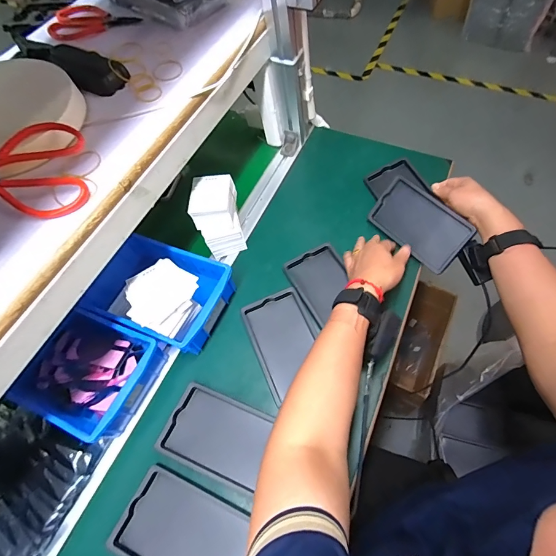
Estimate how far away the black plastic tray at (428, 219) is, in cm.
56.6
